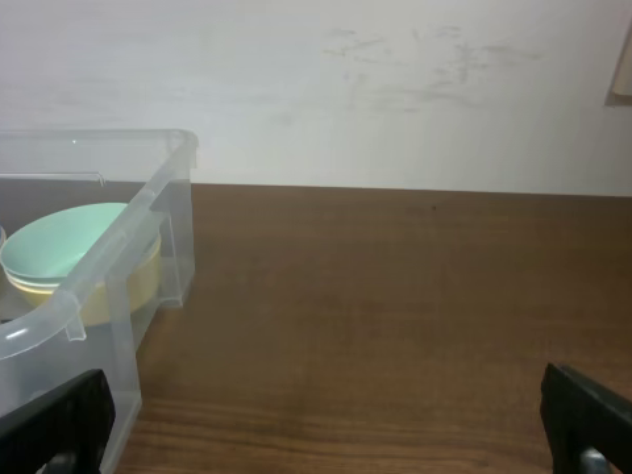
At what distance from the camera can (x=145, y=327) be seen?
13.96 inches

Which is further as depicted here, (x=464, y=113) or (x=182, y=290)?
(x=464, y=113)

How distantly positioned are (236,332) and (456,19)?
441mm

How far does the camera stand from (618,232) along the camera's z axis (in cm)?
50.0

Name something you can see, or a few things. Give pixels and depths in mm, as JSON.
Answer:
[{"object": "pale wall", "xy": [358, 91], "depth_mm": 559}]

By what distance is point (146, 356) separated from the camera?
33.0 centimetres

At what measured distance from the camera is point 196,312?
37.6 cm

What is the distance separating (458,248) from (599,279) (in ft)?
0.447

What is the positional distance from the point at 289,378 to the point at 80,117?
50.5 centimetres

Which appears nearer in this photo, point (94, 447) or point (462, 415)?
point (94, 447)

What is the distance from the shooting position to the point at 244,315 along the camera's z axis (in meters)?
0.372

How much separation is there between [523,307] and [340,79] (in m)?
0.354

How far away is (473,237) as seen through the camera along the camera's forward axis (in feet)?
1.607

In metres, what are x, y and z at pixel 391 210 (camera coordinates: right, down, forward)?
(0.098, -0.035, 0.551)

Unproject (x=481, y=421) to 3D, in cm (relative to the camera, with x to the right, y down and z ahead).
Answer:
(10.9, 12.2, 28.1)

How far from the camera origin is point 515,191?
605mm

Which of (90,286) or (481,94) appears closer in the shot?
(90,286)

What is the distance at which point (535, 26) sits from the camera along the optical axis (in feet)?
1.657
